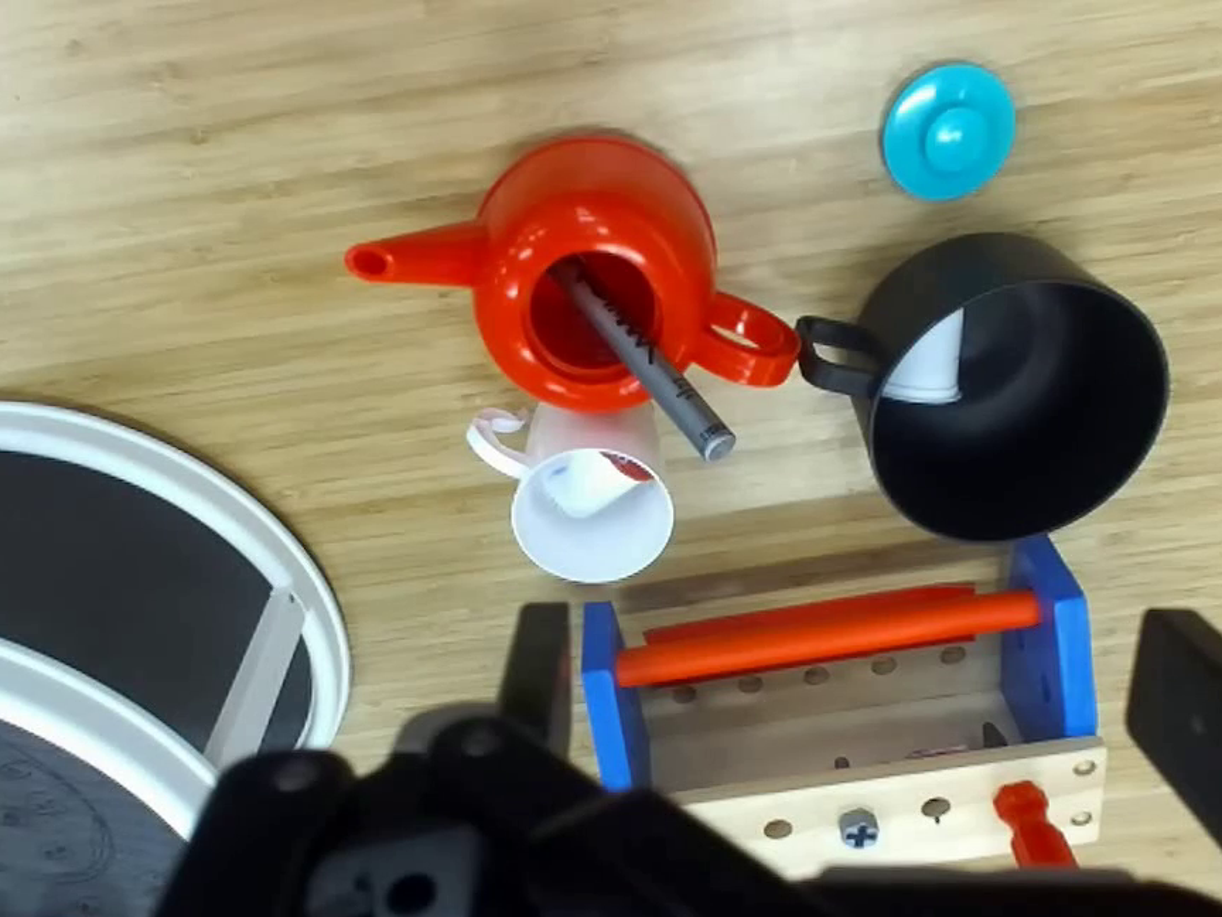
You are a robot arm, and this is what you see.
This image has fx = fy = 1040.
Estimate the black pot at (1000, 462)'s real width, not how big it looks in the image.
[A] 0.27 m
[B] 0.13 m
[C] 0.06 m

[B]

Determine whether the grey marker or the black pot at (1000, 462) is closer to the camera.
[A] the grey marker
[B] the black pot

[A]

